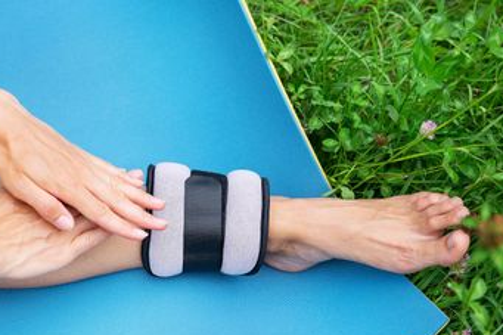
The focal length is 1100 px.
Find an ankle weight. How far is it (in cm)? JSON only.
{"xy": [207, 222], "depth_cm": 100.9}
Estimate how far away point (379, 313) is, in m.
1.04
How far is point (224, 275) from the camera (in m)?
1.06
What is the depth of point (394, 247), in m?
1.01
